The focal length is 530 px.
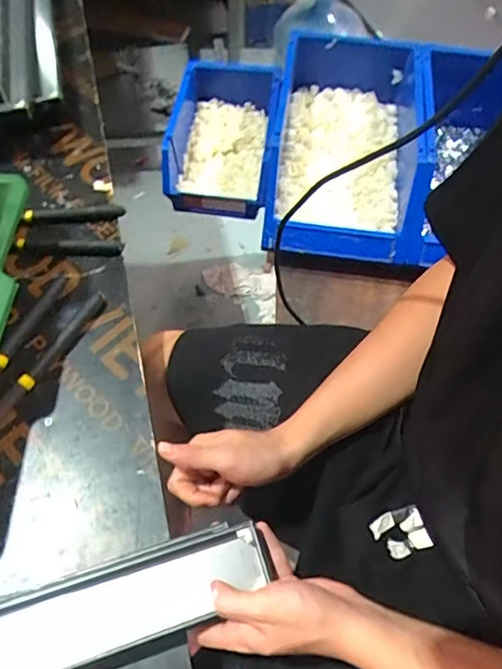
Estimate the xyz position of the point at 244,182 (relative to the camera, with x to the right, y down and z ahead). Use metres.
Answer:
(-0.010, -0.229, 0.801)

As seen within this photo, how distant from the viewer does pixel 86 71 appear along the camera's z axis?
75.0cm

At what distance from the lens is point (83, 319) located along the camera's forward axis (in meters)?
0.574

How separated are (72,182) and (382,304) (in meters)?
0.442

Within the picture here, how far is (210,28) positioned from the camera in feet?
5.193

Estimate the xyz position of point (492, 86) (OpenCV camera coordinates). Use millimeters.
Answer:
(393, -404, 866)

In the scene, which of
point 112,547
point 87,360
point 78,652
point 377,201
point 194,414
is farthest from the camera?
point 377,201

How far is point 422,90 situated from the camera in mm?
765

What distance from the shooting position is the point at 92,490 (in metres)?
0.496

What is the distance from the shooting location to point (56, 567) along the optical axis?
45.7 centimetres

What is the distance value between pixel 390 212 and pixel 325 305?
16.7cm

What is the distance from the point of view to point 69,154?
27.40 inches

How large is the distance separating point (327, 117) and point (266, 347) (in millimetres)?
454

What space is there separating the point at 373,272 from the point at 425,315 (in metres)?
0.265

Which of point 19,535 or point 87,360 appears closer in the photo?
point 19,535

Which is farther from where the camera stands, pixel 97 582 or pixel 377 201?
pixel 377 201

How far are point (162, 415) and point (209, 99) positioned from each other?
510 millimetres

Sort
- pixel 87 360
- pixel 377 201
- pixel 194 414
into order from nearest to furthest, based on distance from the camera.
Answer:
pixel 87 360 → pixel 194 414 → pixel 377 201

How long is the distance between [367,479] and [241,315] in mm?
964

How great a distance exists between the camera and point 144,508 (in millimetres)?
484

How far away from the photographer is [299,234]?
0.718m

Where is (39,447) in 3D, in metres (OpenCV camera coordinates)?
(-0.204, 0.109, 0.515)

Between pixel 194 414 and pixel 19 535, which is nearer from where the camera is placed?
pixel 19 535
